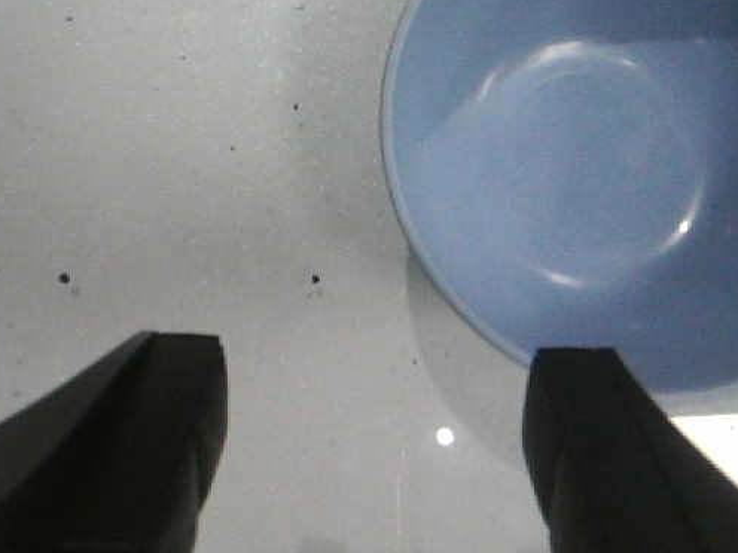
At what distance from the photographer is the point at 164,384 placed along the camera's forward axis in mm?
102

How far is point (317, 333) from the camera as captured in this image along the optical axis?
0.777 feet

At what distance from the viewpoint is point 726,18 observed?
0.701ft

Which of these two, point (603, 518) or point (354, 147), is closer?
point (603, 518)

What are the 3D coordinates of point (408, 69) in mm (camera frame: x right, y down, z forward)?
(11, -56, 193)

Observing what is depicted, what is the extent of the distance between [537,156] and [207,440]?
0.17m

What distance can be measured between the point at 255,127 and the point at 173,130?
1.05 inches

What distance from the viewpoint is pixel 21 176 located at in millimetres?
238

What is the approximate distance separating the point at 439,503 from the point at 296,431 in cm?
5.0

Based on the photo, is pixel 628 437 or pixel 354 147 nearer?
pixel 628 437

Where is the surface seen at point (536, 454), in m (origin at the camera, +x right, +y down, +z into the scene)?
(0.024, 0.025, 0.106)

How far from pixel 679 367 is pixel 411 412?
8.2 centimetres

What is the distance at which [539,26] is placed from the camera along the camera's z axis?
0.763 feet

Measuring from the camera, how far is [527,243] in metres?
0.24

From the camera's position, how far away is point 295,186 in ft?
0.78

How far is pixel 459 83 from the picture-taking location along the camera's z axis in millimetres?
228

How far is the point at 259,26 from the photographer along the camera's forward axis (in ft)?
0.79

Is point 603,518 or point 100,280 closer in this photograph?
point 603,518

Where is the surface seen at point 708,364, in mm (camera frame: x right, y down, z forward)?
(89, 23, 192)

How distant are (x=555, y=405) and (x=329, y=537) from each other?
0.509 ft

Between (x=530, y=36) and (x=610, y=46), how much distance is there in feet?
0.09
